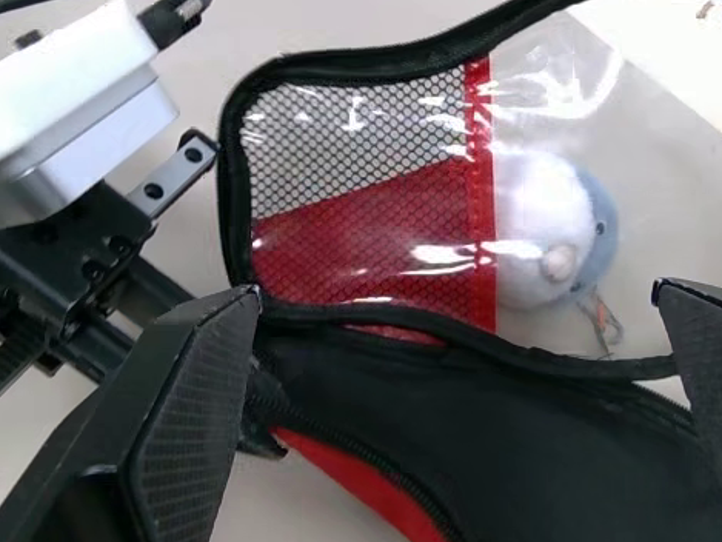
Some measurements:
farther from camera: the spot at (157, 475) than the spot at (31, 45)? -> No.
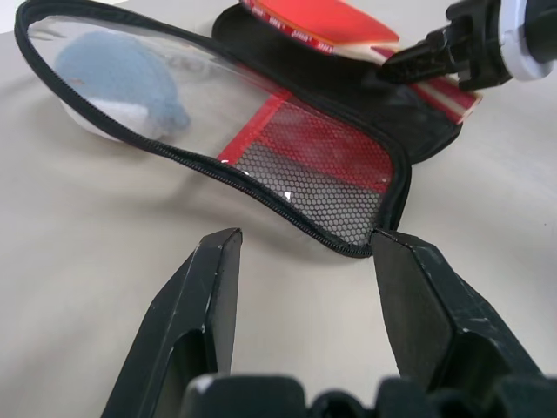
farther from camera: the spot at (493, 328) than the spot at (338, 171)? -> No.
